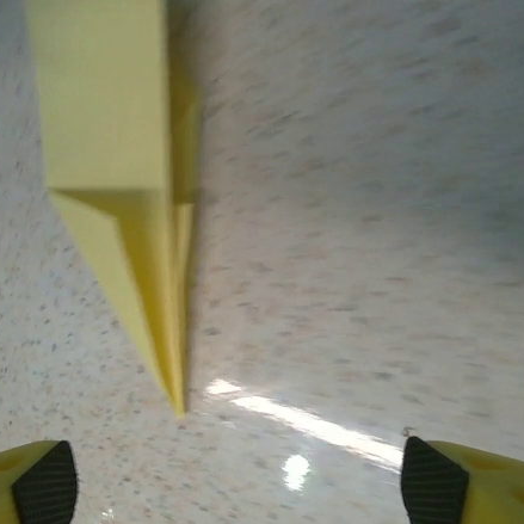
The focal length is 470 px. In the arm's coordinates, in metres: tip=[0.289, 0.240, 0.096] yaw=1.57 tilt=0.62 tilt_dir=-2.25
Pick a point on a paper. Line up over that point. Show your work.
Paper: at (116, 96)
Going straight down, the gripper lands at: (355, 367)
Offset right in the picture ~ -0.102 m
Offset up in the picture ~ 0.109 m
Picture right, in the arm's axes = (cos(yaw), sin(yaw)) = (cos(1.57), sin(1.57)) = (0.001, 1.000)
Picture up, in the arm's axes = (-sin(yaw), cos(yaw)) = (-1.000, 0.001)
Move = offset right * picture right + offset up * picture up = -0.102 * (0.001, 1.000) + 0.109 * (-1.000, 0.001) = (-0.109, -0.102) m
Target = tip + move = (0.289, 0.240) + (-0.109, -0.102) = (0.180, 0.138) m
Distance to move = sqrt((-0.109)**2 + (-0.102)**2) = 0.149 m
Lined up already (within 0.02 m)? 0.149 >= 0.02, so no
